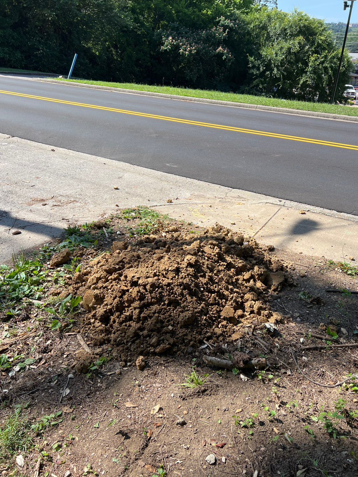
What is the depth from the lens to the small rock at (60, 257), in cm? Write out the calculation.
Edge pixels: (49, 263), (71, 253)
Actual size across the view ≈ 22.6 cm
Size in the image = √((71 − 49)² + (263 − 253)²) = 24 px
Focal length ≈ 400 px
Distance = focal length × actual size / size in the image = 400 × 22.6 / 24 = 376.7 cm
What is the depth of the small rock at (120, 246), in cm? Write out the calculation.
Edge pixels: (111, 247), (128, 244)
Actual size across the view ≈ 16.1 cm
Size in the image = √((128 − 111)² + (247 − 244)²) = 17 px
Distance = focal length × actual size / size in the image = 400 × 16.1 / 17 = 378.8 cm
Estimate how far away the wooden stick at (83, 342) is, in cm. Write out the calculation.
Edge pixels: (77, 333), (90, 353)
Actual size across the view ≈ 17.2 cm
Size in the image = √((90 − 77)² + (353 − 333)²) = 24 px
Distance = focal length × actual size / size in the image = 400 × 17.2 / 24 = 286.7 cm
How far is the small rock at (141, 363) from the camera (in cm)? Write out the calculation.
Edge pixels: (140, 355), (140, 370)
Actual size across the view ≈ 10.1 cm
Size in the image = 370 − 355 = 15 px
Distance = focal length × actual size / size in the image = 400 × 10.1 / 15 = 269.3 cm
